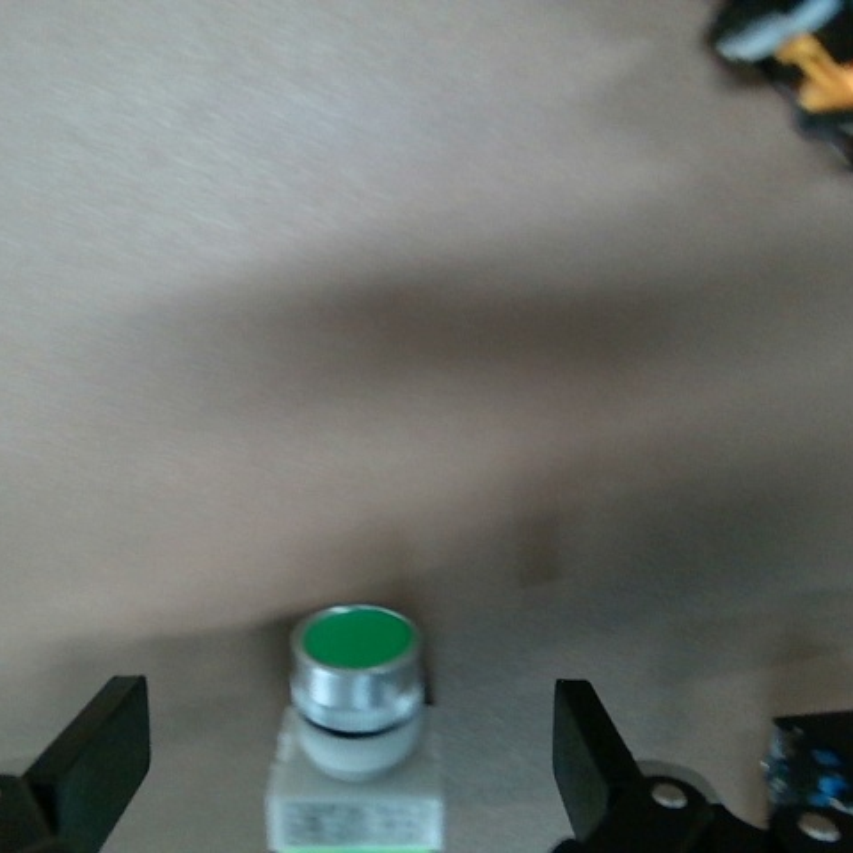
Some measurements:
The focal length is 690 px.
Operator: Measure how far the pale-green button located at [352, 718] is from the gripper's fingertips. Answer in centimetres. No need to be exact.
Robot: 2
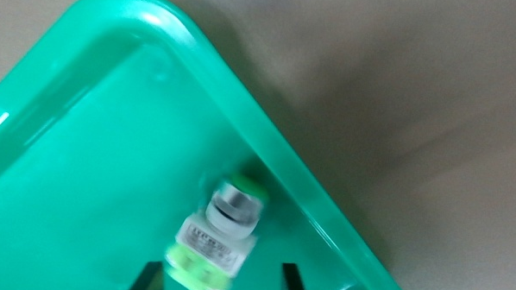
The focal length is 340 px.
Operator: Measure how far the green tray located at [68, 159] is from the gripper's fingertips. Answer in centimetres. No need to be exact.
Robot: 11
